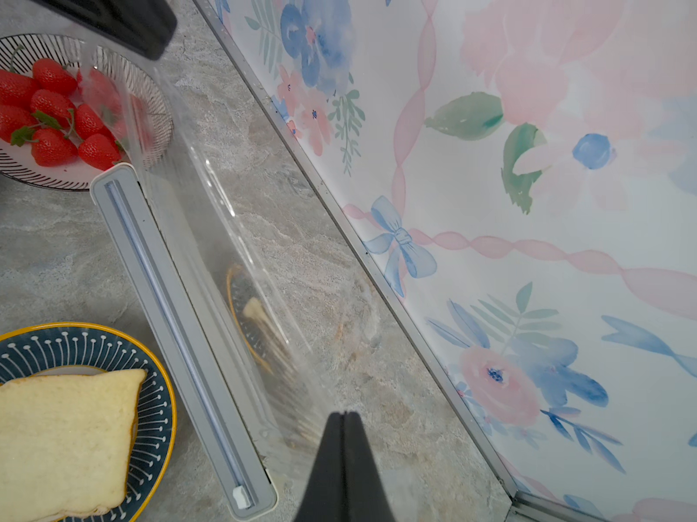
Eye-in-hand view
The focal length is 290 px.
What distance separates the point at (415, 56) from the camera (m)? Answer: The depth is 0.336 m.
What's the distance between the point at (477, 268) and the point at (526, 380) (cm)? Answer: About 17.9 cm.
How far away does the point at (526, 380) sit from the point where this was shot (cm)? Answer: Roughly 43.1 cm.
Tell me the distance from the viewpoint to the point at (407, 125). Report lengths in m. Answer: I'd say 0.384 m.
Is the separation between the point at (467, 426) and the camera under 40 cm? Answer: no
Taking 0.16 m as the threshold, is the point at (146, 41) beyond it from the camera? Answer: no
